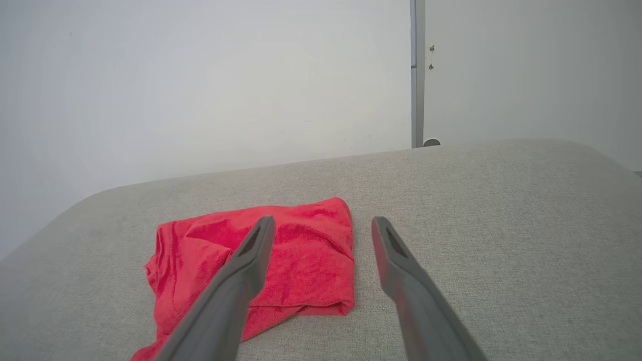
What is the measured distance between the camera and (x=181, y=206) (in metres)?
0.413

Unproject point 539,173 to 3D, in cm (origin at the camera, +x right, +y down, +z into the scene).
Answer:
(28.3, -0.9, 31.3)

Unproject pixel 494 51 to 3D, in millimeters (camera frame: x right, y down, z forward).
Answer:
(400, -298, 558)

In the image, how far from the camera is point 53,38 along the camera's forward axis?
58.8 cm

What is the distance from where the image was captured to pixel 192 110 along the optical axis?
659 millimetres

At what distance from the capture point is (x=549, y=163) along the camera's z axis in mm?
328

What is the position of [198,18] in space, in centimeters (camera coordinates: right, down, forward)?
(-26.5, -35.1, 52.6)

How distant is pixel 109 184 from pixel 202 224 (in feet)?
2.887

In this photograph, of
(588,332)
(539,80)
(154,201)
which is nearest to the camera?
(588,332)

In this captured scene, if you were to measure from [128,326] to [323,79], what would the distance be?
53.7 cm

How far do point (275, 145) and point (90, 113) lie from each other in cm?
56.9

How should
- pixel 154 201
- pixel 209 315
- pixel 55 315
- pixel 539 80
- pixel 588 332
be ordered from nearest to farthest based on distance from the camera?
pixel 209 315
pixel 588 332
pixel 55 315
pixel 154 201
pixel 539 80

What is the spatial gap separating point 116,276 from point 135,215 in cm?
15.0

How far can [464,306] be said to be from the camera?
0.199 metres

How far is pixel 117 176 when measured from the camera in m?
0.840

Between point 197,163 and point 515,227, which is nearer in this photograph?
point 515,227

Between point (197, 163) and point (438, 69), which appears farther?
point (197, 163)

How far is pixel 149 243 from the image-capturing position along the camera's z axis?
1.127ft

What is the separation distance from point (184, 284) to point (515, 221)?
0.324m

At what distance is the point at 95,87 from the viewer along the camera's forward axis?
2.162ft

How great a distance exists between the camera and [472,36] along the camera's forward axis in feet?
1.797

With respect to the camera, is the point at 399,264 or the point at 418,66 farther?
the point at 418,66

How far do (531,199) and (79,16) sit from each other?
3.127ft
